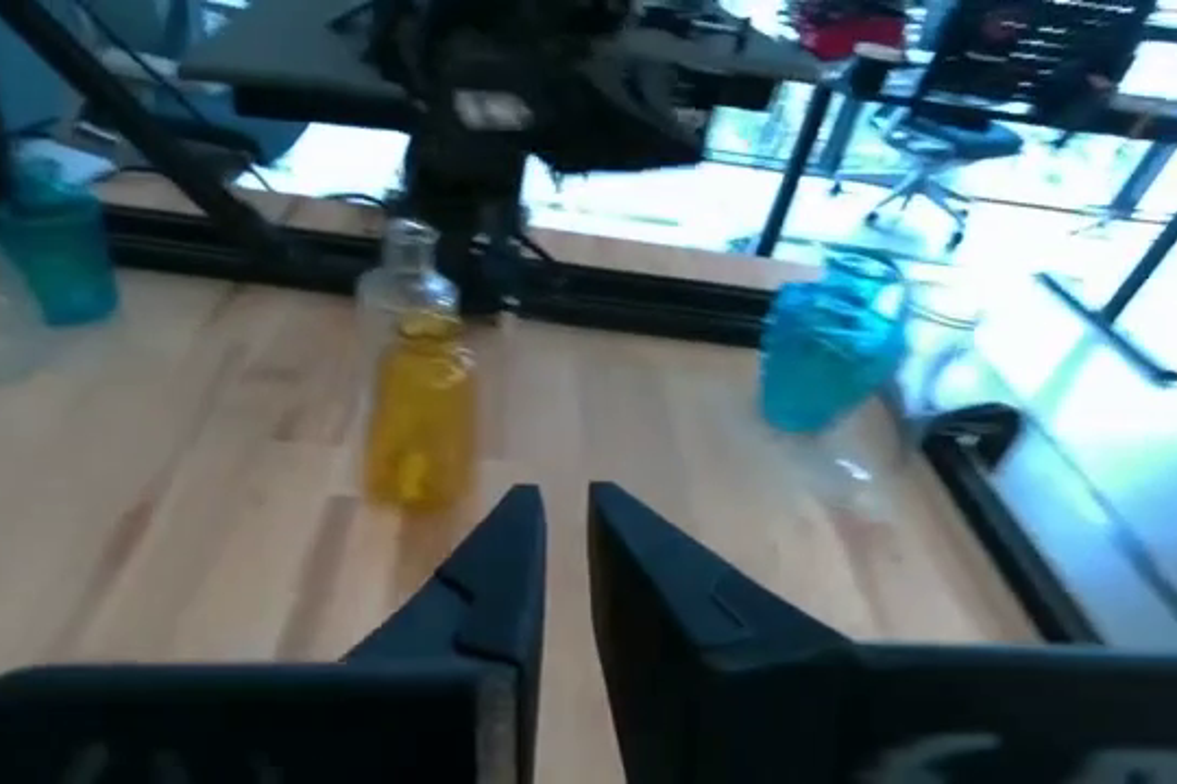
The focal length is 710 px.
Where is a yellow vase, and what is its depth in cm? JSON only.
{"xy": [421, 447], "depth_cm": 39.1}
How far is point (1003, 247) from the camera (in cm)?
318.4
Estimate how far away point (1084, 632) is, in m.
0.378
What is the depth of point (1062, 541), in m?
0.443
